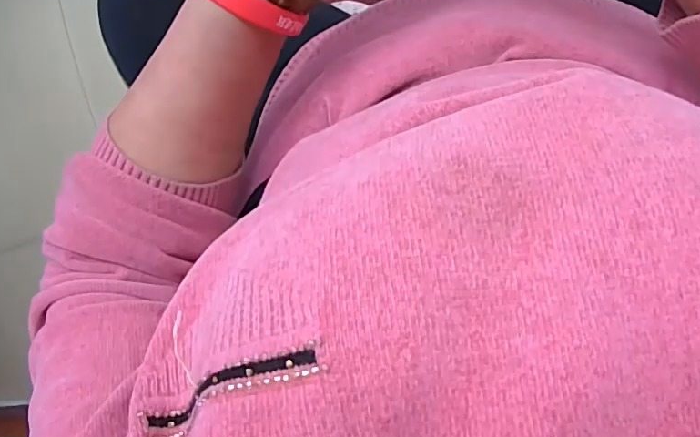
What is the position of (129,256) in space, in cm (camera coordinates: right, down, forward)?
(-11.5, 2.2, 27.3)

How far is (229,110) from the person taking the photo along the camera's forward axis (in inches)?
10.92

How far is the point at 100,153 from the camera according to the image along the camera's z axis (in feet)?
0.90

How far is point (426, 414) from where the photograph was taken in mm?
139

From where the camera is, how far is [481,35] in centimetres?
27.0

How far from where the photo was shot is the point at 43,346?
0.24 metres

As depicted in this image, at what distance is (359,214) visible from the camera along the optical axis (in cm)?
16.5

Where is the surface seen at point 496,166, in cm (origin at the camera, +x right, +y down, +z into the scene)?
(4.4, -1.6, 16.3)

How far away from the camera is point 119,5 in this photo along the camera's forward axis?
0.53m

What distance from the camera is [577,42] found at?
0.27 metres

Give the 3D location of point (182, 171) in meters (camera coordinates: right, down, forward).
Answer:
(-0.087, -0.022, 0.277)

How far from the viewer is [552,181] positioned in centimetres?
15.9
